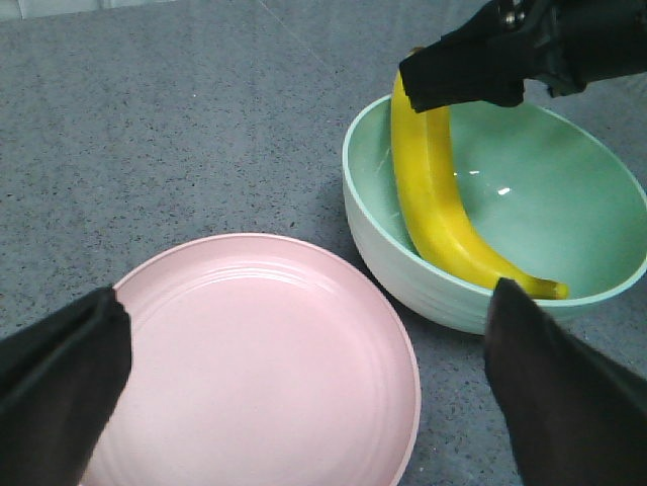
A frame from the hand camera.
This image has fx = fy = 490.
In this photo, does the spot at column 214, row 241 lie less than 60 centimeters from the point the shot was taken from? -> Yes.
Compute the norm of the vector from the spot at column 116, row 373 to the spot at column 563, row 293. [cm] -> 26.7 centimeters.
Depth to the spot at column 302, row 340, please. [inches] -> 12.6 inches.
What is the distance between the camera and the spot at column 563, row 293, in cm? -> 29.2 centimeters.
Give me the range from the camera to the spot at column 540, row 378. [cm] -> 8.7 centimeters.
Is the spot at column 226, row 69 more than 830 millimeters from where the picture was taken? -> No.
